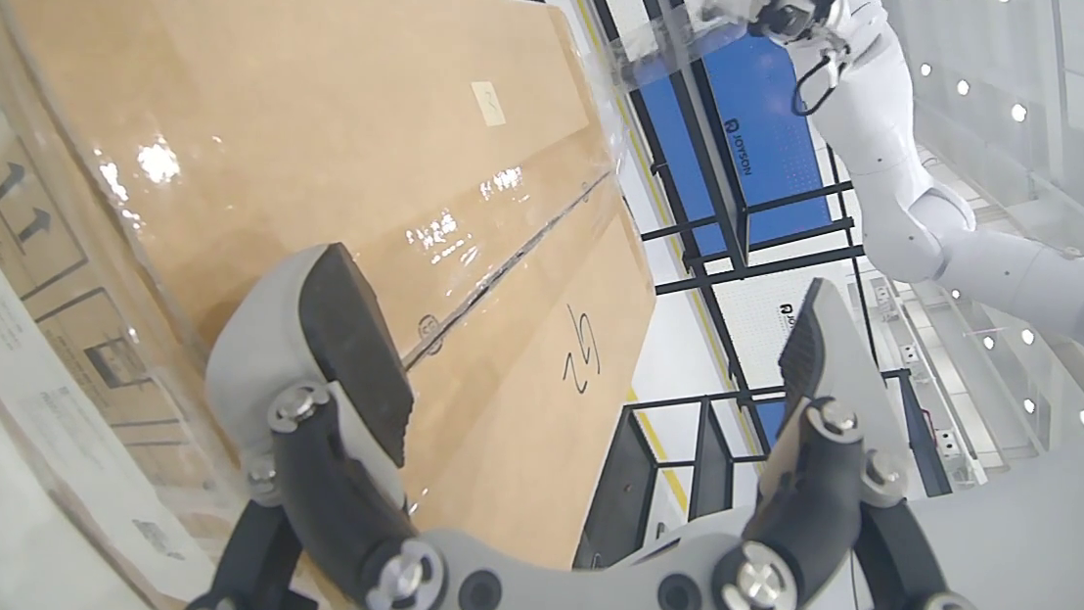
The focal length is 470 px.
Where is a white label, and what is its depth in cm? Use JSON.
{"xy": [484, 89], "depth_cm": 21.2}
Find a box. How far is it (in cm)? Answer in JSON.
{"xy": [189, 117], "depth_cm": 9.3}
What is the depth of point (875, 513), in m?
0.077
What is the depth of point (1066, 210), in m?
3.774
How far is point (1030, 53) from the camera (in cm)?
367.1
